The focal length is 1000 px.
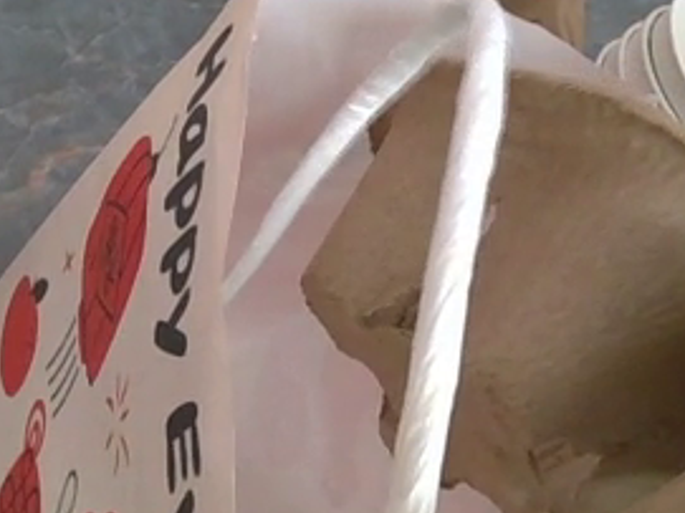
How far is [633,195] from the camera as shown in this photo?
15.0 centimetres

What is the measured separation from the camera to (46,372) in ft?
0.76

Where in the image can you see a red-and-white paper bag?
(84, 392)

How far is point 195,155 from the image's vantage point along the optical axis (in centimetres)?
17.5

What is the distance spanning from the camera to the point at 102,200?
8.60 inches

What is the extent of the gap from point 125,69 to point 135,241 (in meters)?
0.31

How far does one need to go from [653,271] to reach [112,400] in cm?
10.1

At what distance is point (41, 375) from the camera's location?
0.769ft

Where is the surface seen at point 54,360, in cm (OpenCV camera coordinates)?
(-6.6, 2.4, 22.7)

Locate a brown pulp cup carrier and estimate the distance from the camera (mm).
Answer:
[628,370], 150 mm

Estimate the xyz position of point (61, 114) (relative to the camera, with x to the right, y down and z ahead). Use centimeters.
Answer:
(-12.8, -6.4, 45.2)

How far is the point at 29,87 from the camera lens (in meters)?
0.45

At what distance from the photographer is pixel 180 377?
0.16 m

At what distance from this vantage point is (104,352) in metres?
0.20
